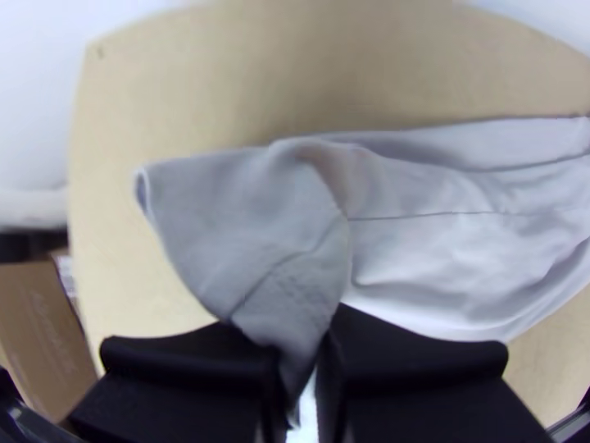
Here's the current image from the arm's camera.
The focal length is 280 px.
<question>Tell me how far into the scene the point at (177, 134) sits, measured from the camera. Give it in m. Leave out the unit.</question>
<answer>0.186</answer>
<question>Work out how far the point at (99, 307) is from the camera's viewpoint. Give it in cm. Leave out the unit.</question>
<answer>17.2</answer>
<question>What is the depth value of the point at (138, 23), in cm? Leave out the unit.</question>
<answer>19.4</answer>
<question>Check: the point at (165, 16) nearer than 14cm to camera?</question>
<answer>Nope.</answer>
